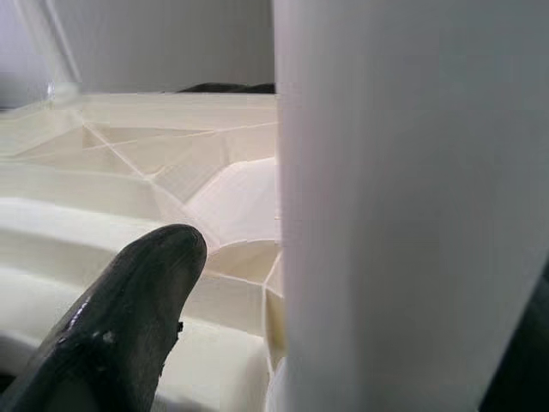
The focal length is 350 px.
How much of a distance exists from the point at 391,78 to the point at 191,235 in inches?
2.44

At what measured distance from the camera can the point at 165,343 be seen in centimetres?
7.2

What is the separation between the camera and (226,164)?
0.274m

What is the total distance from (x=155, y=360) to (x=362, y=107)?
0.060 m

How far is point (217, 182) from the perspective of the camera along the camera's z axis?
0.252m

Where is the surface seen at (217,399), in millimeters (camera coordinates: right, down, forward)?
(-18, 61, 106)

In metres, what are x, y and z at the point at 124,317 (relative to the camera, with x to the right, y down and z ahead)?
(-0.026, 0.020, 0.060)

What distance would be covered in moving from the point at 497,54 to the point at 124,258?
0.071 metres

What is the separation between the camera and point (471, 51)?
0.136 ft

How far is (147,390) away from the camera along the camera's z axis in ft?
0.210

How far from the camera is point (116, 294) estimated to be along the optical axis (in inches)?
2.44

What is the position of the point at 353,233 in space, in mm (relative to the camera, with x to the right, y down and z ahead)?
(13, 5, 56)

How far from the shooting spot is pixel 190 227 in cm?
9.4

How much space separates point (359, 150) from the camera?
5.3 centimetres

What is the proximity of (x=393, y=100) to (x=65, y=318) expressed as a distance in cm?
6.4

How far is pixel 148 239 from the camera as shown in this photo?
0.263ft

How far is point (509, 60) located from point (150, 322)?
7.0 cm
